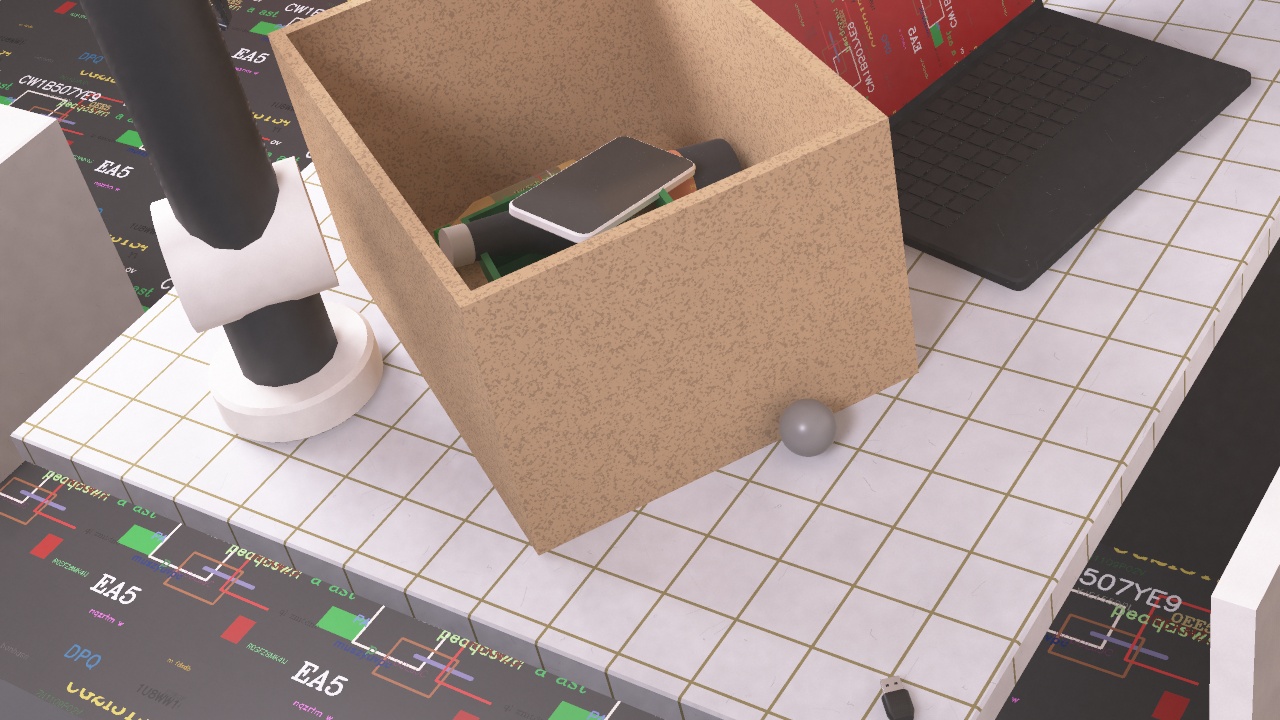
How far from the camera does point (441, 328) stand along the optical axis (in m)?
1.285

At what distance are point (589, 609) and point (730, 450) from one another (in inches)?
6.10

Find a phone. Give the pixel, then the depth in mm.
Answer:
[601,189], 1408 mm

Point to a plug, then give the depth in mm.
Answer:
(896, 699), 1165 mm

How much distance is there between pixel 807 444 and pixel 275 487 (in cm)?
39.1

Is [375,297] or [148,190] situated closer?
[375,297]

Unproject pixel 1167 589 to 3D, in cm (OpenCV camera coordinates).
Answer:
(59.2, 25.7, 219.6)

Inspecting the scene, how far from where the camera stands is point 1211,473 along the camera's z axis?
2091 mm

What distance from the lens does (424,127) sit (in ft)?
5.114

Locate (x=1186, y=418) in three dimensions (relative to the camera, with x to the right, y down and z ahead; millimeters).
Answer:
(575, 62, 2059)

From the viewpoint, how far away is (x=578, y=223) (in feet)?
4.478

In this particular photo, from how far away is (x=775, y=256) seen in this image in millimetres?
1265

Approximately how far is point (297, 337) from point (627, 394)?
288 mm

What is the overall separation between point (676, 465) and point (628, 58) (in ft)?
1.397

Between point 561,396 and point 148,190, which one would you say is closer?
point 561,396

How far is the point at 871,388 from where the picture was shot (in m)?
1.372

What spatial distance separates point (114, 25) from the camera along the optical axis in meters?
1.213

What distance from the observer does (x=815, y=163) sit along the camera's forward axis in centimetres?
123.7

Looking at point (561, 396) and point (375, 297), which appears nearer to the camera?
point (561, 396)
